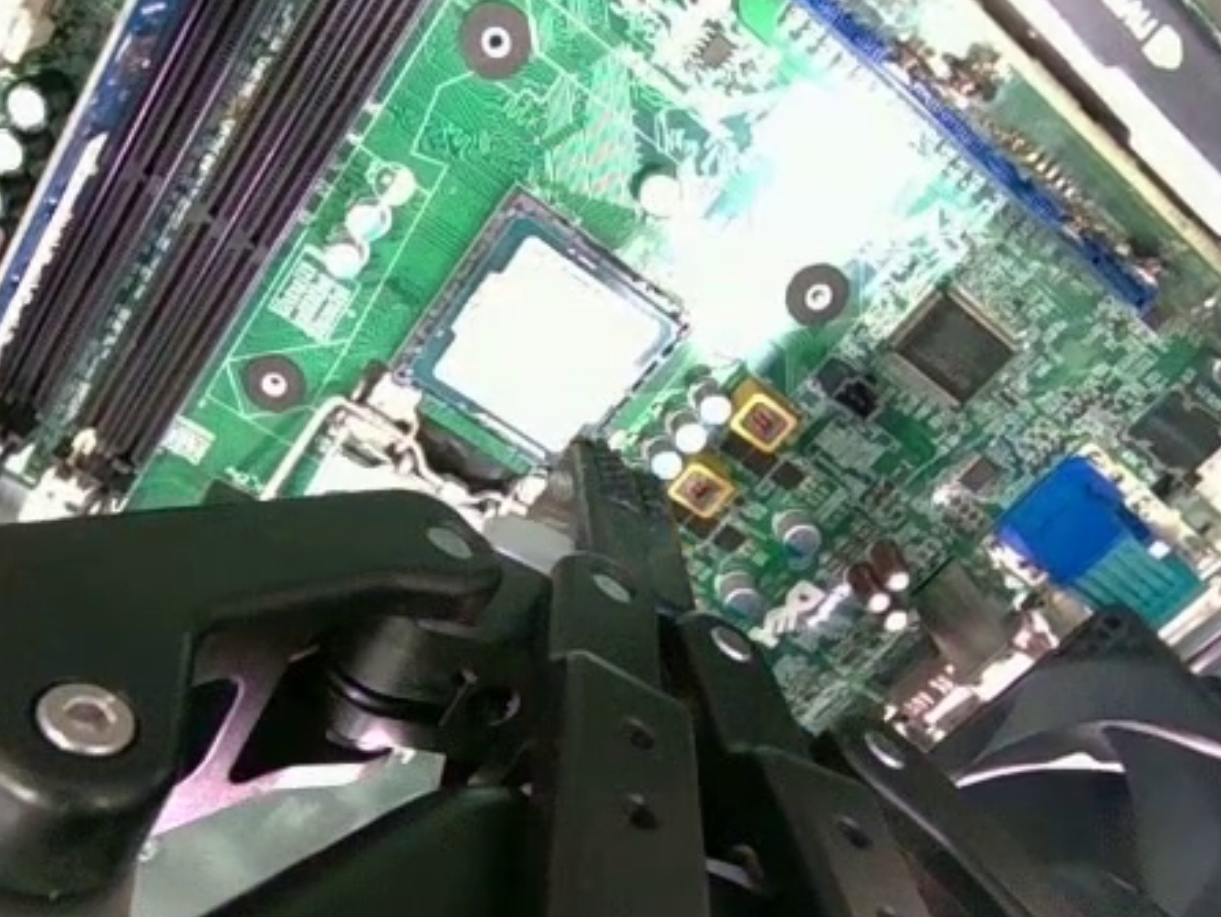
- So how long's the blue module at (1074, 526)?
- Approximately 0.037 m.
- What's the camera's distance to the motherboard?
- 0.213 m, roughly.
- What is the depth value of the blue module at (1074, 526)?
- About 0.217 m from the camera.
